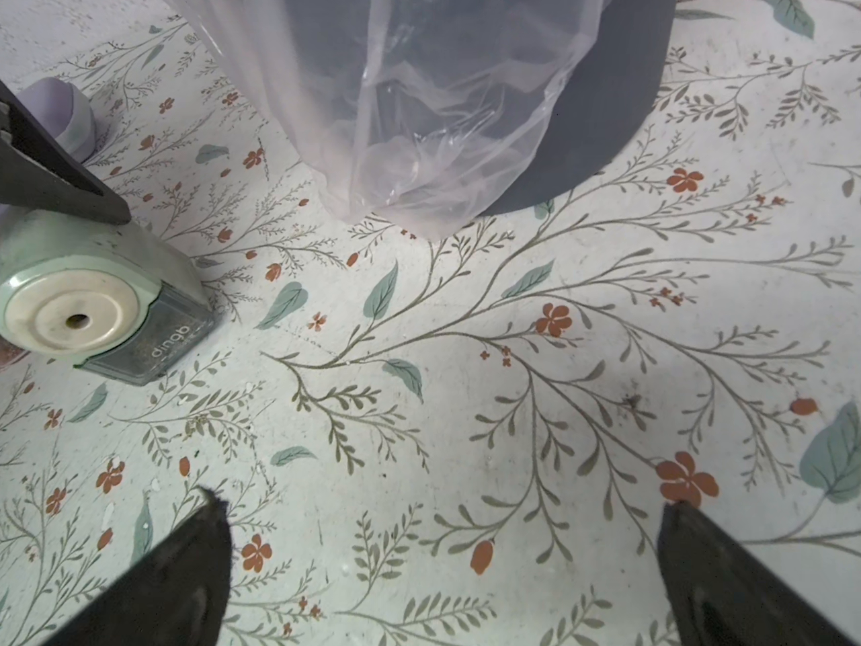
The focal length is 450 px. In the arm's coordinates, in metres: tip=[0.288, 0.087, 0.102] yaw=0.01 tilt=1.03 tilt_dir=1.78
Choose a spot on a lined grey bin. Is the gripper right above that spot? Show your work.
Lined grey bin: pixel (437, 56)
Where the gripper would land: (529, 551)
Gap right in the picture ≈ 0.003 m
Gap up in the picture ≈ 0.113 m
Picture right, in the arm's axes = (cos(yaw), sin(yaw)) = (cos(0.01), sin(0.01)) = (1.000, 0.010)
Picture up, in the arm's axes = (-sin(yaw), cos(yaw)) = (-0.010, 1.000)
Move = gap right * picture right + gap up * picture up = 0.003 * (1.000, 0.010) + 0.113 * (-0.010, 1.000) = (0.002, 0.113) m
Goal = tip + move = (0.288, 0.087) + (0.002, 0.113) = (0.290, 0.200) m
Length of the move = sqrt(0.002^2 + 0.113^2) = 0.113 m
Lined up (within 0.02 m)? 0.113 >= 0.02, so no
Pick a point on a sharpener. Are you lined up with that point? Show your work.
Sharpener: pixel (87, 294)
Where the gripper would land: (529, 551)
Gap right in the picture ≈ -0.181 m
Gap up in the picture ≈ 0.092 m
Picture right, in the arm's axes = (cos(yaw), sin(yaw)) = (cos(0.01), sin(0.01)) = (1.000, 0.010)
Picture up, in the arm's axes = (-sin(yaw), cos(yaw)) = (-0.010, 1.000)
Move = gap right * picture right + gap up * picture up = -0.181 * (1.000, 0.010) + 0.092 * (-0.010, 1.000) = (-0.182, 0.090) m
Goal = tip + move = (0.288, 0.087) + (-0.182, 0.090) = (0.106, 0.177) m
Length of the move = sqrt((-0.182)^2 + 0.090^2) = 0.203 m
Lined up (within 0.02 m)? 0.203 >= 0.02, so no
